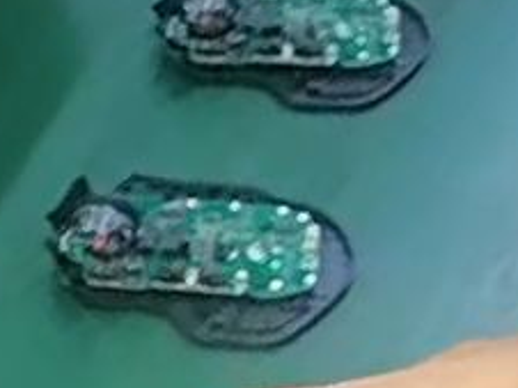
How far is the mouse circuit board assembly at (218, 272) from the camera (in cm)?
51.2
